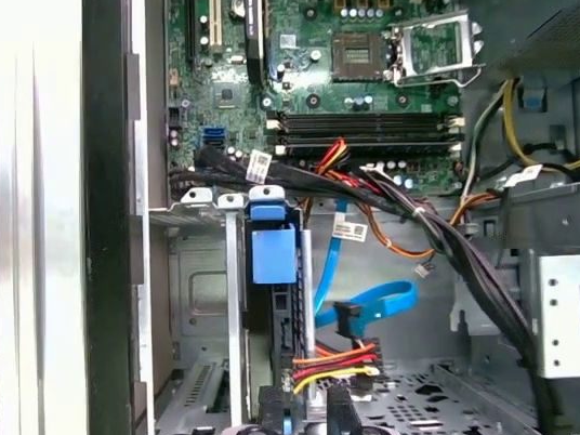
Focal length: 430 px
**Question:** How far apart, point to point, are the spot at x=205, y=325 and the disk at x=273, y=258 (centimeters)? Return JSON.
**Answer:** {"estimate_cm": 17.2}

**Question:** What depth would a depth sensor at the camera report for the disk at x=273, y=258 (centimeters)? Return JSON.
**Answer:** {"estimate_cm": 21.0}

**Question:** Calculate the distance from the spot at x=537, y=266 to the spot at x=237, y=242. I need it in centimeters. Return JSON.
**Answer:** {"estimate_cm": 15.1}

